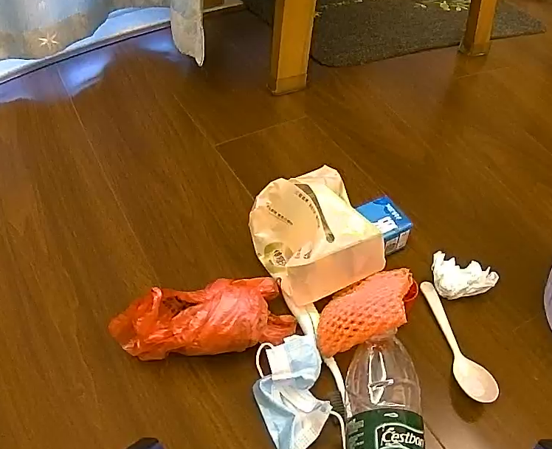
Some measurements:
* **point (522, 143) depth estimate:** 749 millimetres
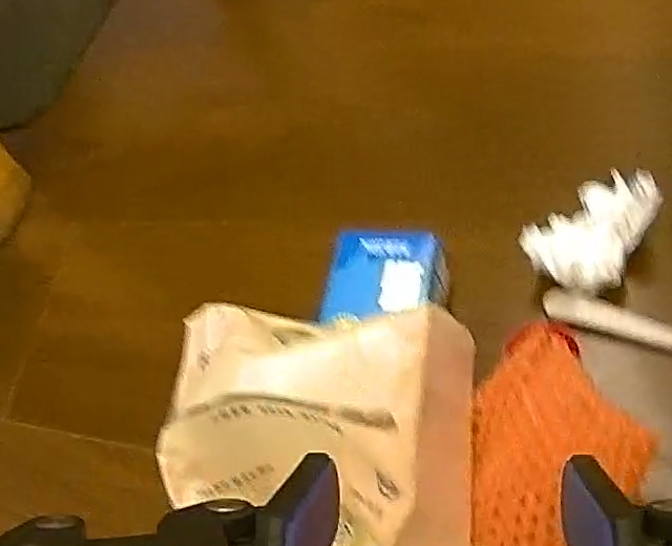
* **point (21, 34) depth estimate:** 690 millimetres
